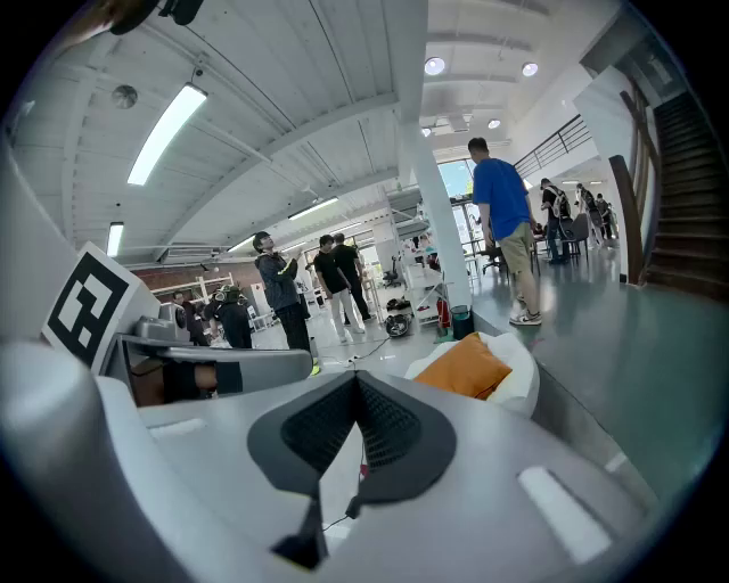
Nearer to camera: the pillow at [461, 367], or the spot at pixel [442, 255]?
It's the pillow at [461, 367].
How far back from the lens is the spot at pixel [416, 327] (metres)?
It's 2.355 metres away.
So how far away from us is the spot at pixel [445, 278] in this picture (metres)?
Approximately 1.840 metres.
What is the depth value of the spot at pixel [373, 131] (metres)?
Roughly 1.965 metres from the viewpoint.
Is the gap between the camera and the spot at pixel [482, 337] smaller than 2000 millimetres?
Yes.
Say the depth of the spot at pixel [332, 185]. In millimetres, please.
The depth is 3231 millimetres.
